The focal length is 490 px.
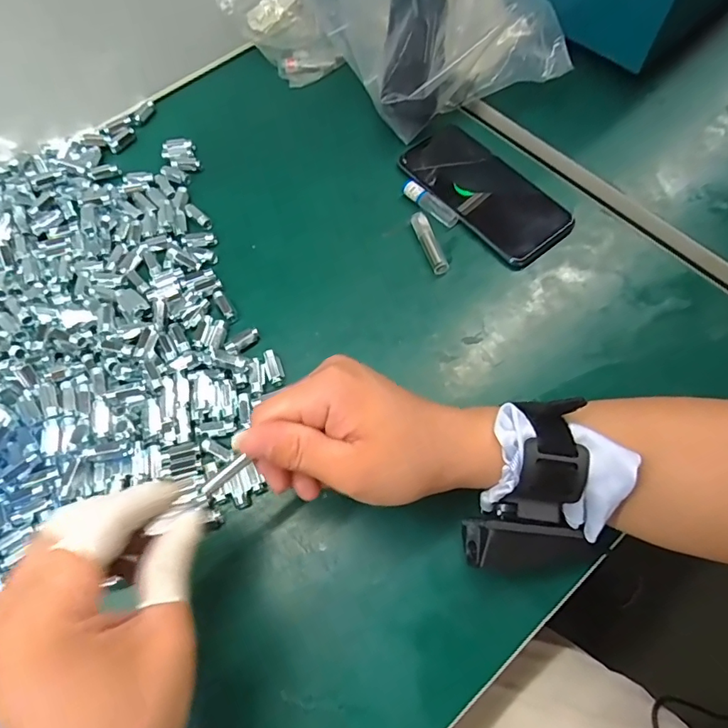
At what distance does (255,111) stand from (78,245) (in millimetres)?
216

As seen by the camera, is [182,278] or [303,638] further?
[182,278]

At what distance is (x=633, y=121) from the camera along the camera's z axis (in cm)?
48.6

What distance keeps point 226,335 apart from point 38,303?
15.4cm

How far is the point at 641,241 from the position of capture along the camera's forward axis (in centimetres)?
40.3

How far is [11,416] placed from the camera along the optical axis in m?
0.348

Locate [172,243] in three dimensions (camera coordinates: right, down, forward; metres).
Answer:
(-0.163, -0.103, 0.416)

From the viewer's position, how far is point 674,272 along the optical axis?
387mm

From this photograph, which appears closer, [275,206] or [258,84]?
[275,206]

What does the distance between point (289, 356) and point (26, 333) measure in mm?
204

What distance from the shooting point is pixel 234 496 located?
325 mm

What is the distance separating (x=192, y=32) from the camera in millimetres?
478

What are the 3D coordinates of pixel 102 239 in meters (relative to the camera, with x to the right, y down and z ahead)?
(-0.225, -0.107, 0.421)

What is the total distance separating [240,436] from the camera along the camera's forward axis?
0.250 m

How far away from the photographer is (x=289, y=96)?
1.634ft

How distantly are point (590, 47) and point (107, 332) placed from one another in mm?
532

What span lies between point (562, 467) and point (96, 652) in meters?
0.226

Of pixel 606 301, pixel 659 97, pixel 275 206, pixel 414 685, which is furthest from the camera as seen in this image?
pixel 659 97

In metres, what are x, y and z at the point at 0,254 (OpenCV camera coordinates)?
(-0.301, -0.091, 0.406)

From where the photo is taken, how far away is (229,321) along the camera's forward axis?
38.6cm

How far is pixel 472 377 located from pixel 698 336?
6.83 inches

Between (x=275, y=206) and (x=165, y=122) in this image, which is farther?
(x=165, y=122)

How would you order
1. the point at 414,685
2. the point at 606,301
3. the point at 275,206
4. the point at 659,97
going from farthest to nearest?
the point at 659,97, the point at 275,206, the point at 606,301, the point at 414,685
